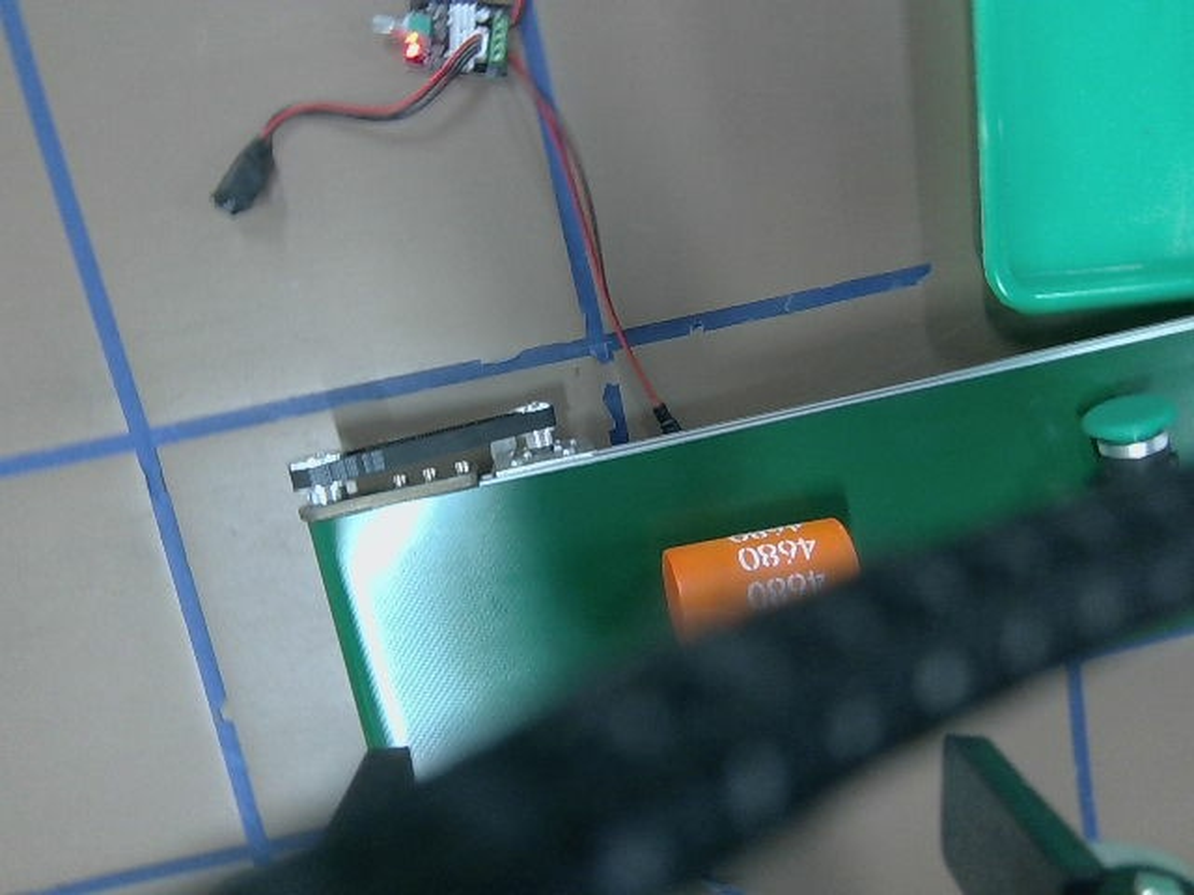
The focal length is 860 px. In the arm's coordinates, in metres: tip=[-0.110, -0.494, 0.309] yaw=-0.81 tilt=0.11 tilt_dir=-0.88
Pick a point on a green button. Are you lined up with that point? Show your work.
Green button: pixel (1133, 418)
Where the gripper would land: (578, 516)
Gap right in the picture ~ 0.264 m
Gap up in the picture ~ 0.036 m
Picture right, in the arm's axes = (cos(yaw), sin(yaw)) = (cos(-0.81), sin(-0.81)) = (0.689, -0.724)
Picture up, in the arm's axes = (-sin(yaw), cos(yaw)) = (0.724, 0.689)
Move = gap right * picture right + gap up * picture up = 0.264 * (0.689, -0.724) + 0.036 * (0.724, 0.689) = (0.208, -0.166) m
Target = tip + move = (-0.110, -0.494) + (0.208, -0.166) = (0.098, -0.660) m
Distance to move = sqrt(0.208**2 + (-0.166)**2) = 0.266 m
Lined up (within 0.02 m)? 0.266 >= 0.02, so no
